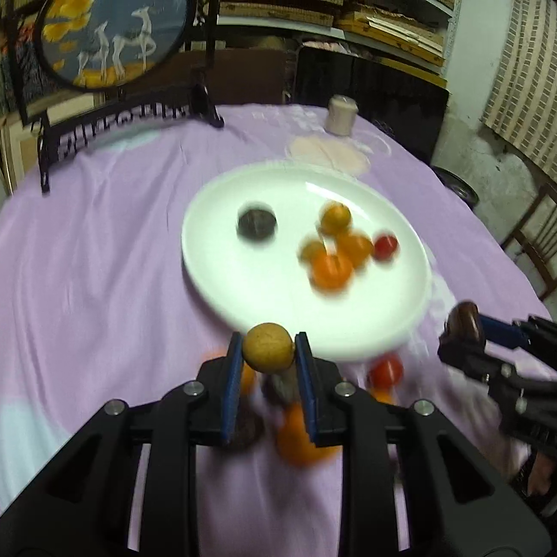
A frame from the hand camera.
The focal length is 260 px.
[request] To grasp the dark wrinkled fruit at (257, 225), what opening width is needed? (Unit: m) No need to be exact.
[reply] 0.04 meters wide.
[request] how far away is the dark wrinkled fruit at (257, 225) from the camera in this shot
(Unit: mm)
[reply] About 259 millimeters.
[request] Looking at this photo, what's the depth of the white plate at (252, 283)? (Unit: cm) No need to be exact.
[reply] Depth: 24 centimeters.
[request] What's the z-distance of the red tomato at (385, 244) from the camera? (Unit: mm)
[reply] It's roughly 258 millimeters from the lens.
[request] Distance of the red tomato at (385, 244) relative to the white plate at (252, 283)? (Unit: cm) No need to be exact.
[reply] Around 15 centimeters, point to point.
